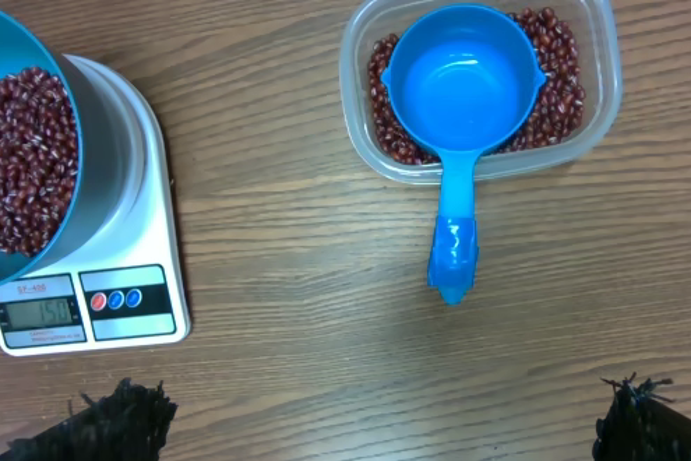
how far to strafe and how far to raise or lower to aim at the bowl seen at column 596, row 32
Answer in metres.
right: 0.120 m, then up: 0.077 m

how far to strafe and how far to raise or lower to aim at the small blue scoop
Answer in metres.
right: 0.048 m, then up: 0.050 m

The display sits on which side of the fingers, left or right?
left

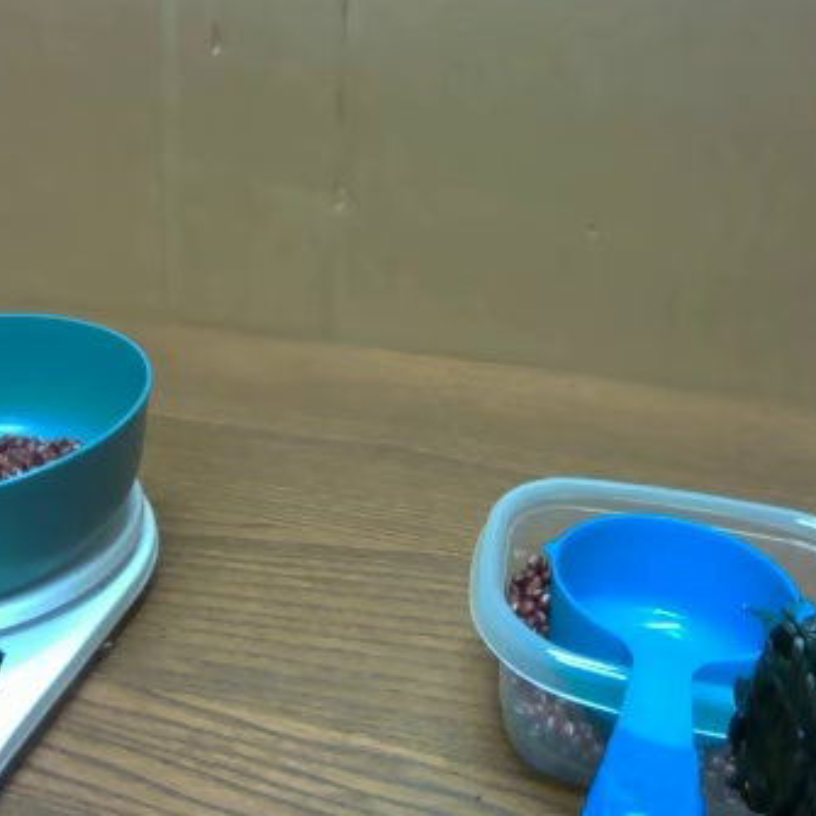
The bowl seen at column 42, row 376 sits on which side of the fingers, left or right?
left

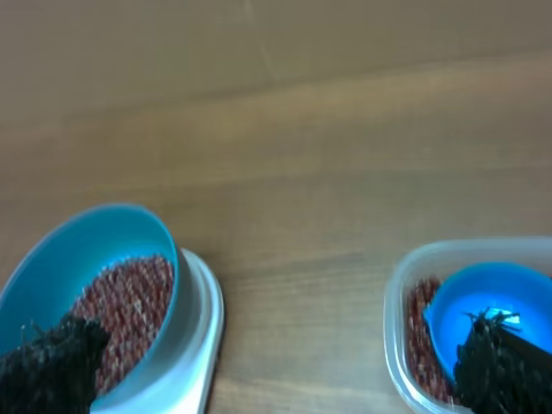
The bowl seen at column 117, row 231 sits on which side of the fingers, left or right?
left

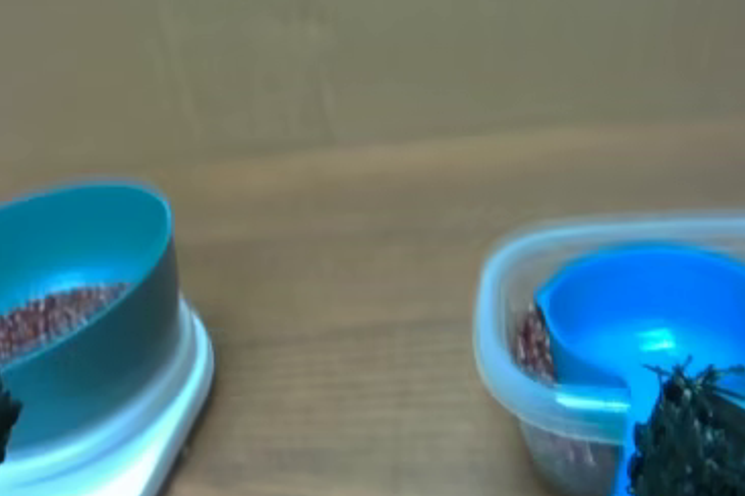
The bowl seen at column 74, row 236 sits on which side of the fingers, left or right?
left

